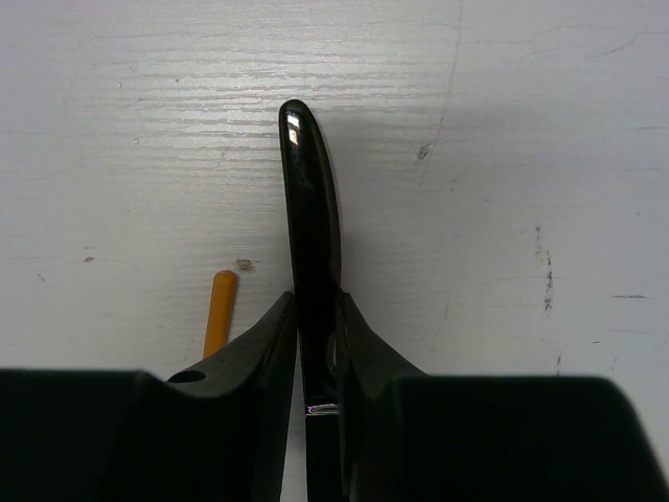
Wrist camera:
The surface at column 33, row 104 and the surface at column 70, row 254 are 51 millimeters apart.
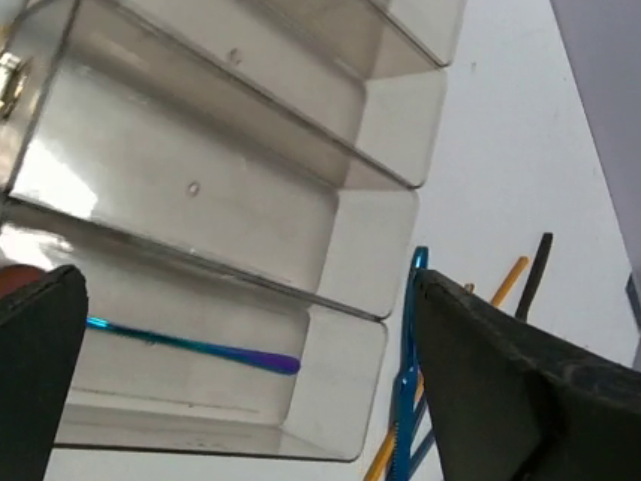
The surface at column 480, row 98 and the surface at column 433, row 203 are 114 millimeters apart.
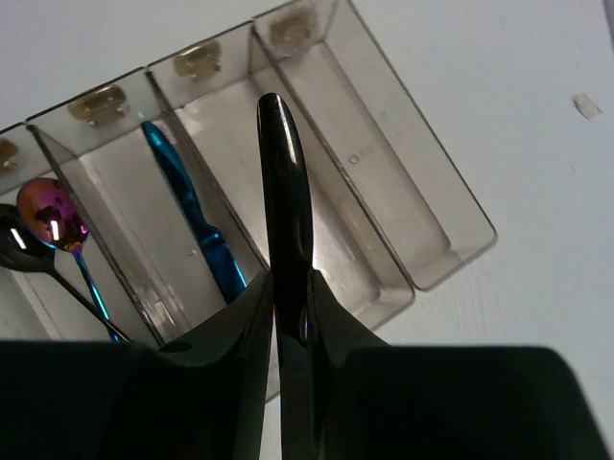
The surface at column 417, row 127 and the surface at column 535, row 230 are 161 millimeters apart.
